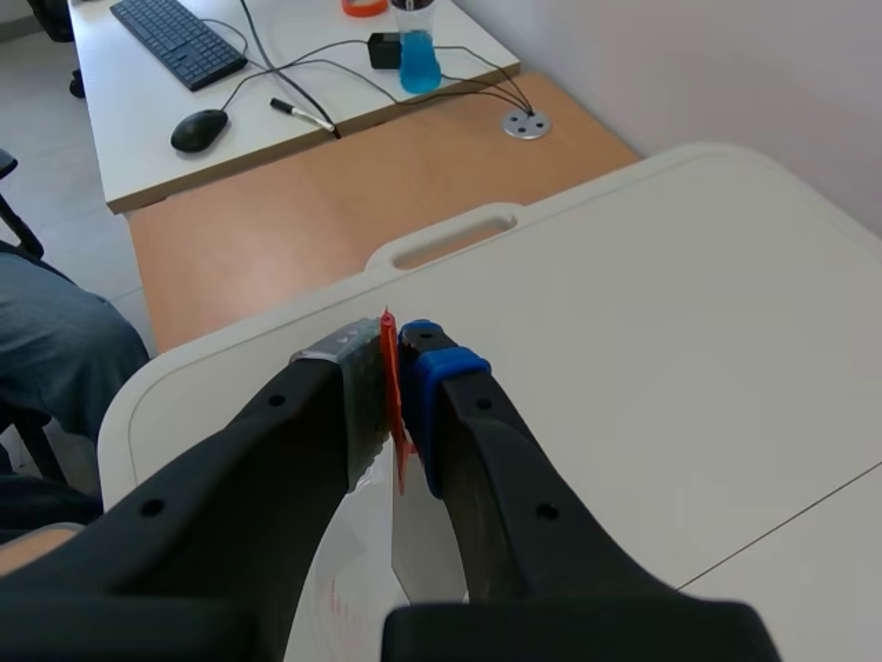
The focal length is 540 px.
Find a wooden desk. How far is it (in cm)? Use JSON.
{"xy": [319, 181], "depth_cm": 78.1}
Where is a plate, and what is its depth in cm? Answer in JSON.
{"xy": [347, 585], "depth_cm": 28.1}
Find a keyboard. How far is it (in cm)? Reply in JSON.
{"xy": [181, 42], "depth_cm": 98.1}
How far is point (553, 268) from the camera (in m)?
0.395
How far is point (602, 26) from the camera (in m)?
0.734
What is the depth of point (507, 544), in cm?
6.1
